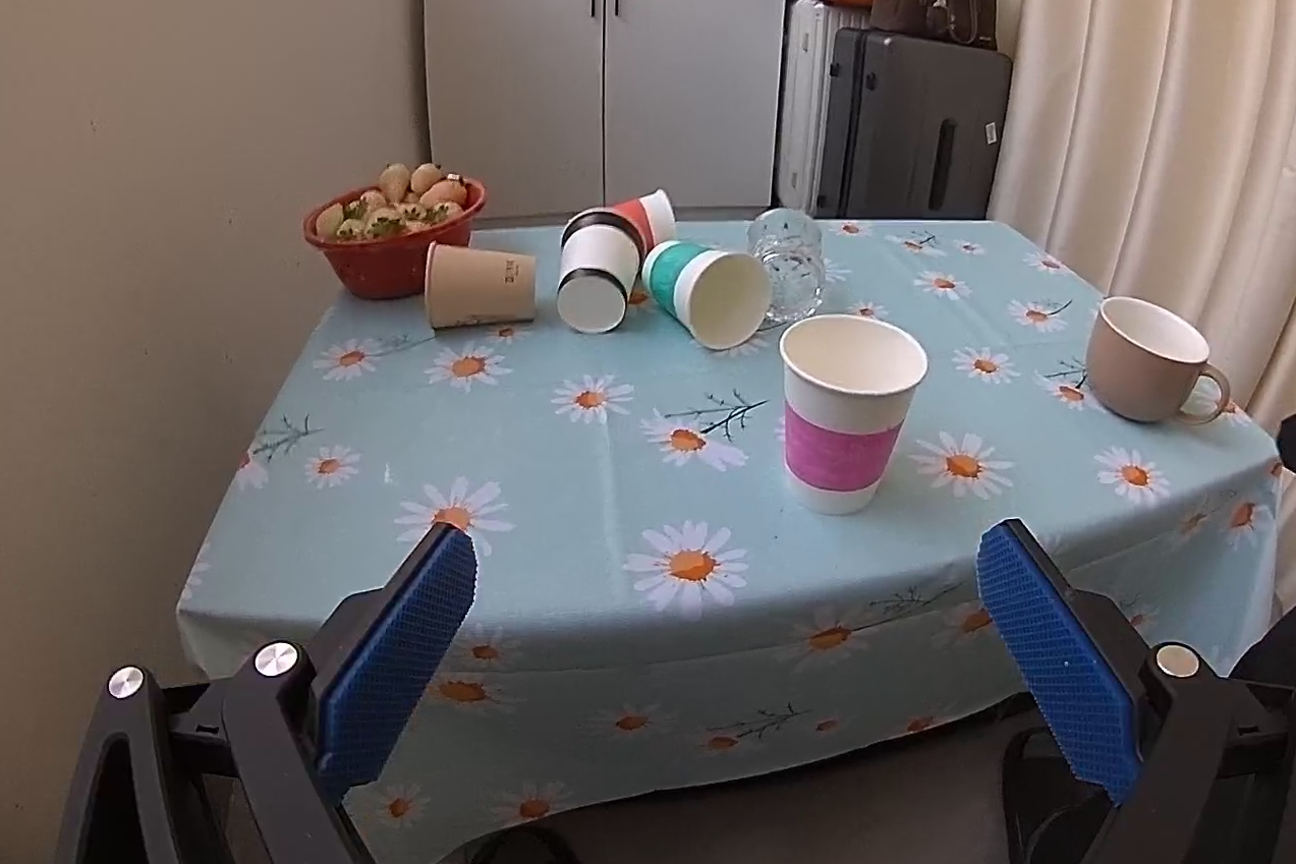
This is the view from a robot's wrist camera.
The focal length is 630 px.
(1) How long is the pink-banded paper cup located at (x=827, y=470) at its longest point?
Solution: 10.5 cm
(2) How long is the teal-banded cup located at (x=714, y=291) at its longest point?
Solution: 10.4 cm
(3) Ignore everything else; how wide is the teal-banded cup located at (x=714, y=291)?
Solution: 6.6 cm
(4) Tell me the distance between the teal-banded cup located at (x=714, y=291) and the beige cup located at (x=1148, y=359).
Solution: 32.4 cm
(5) Of the pink-banded paper cup located at (x=827, y=470) and the teal-banded cup located at (x=714, y=291), which has the smaller depth?
Solution: the pink-banded paper cup
(6) Give me the range from the camera to the beige cup located at (x=1148, y=359).
Solution: 38.0 cm
(7) Planning a pinch grasp: is the pink-banded paper cup located at (x=827, y=470) narrower than the 8 cm finger gap?
Solution: yes
